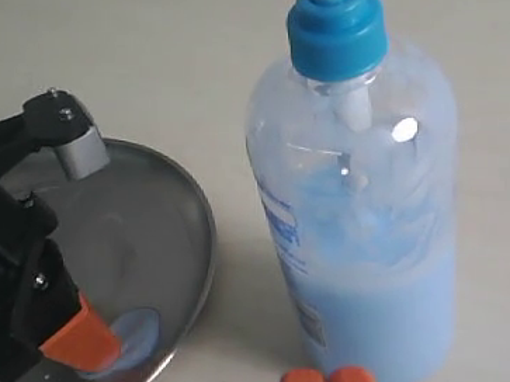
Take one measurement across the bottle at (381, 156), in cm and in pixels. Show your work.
Physical span ~ 8.2 cm
Opposite edges: (249, 156), (455, 156)
Span in pixels = 455 - 249 = 206 px
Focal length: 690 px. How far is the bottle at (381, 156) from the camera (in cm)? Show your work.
Distance = focal length * physical span / span in pixels = 690 * 8.2 / 206 = 27.5 cm
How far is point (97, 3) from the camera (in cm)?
68.5
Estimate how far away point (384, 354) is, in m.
0.35
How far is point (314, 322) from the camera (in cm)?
33.9
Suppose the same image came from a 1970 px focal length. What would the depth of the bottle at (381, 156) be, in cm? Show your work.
Distance = focal length * physical span / span in pixels = 1970 * 8.2 / 206 = 78.4 cm
